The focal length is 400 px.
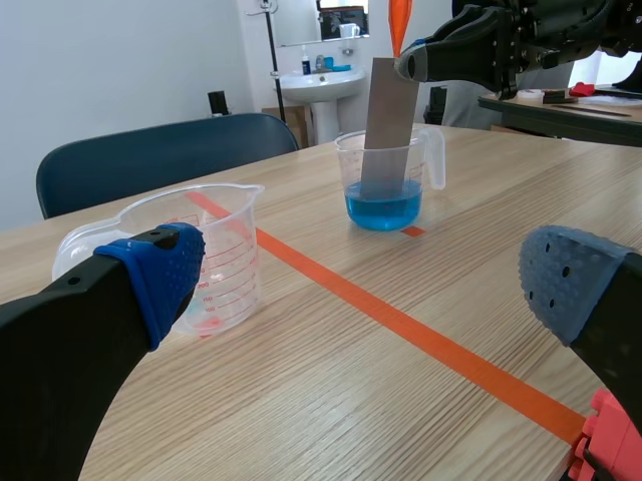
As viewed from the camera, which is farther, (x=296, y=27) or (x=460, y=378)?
(x=296, y=27)

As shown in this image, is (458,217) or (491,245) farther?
(458,217)

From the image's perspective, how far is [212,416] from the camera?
213 millimetres

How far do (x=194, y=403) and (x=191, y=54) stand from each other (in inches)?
76.31

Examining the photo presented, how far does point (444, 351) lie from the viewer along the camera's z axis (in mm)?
242

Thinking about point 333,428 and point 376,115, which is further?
point 376,115

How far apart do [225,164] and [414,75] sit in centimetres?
47.5

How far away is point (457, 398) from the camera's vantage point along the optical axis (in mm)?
209

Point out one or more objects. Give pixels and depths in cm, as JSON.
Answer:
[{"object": "white washbasin", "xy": [323, 81], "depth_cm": 191.3}]

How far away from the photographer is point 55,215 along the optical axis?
58.5 centimetres

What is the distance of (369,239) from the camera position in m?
0.388

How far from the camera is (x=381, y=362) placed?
0.238m

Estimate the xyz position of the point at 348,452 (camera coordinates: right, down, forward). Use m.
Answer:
(0.011, 0.098, 0.187)

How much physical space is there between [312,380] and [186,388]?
2.96 inches

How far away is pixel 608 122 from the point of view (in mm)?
893

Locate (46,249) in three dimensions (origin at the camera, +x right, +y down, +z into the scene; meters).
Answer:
(-0.312, 0.002, 0.439)

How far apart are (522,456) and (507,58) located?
276 mm

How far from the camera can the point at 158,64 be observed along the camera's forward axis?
1.742 metres
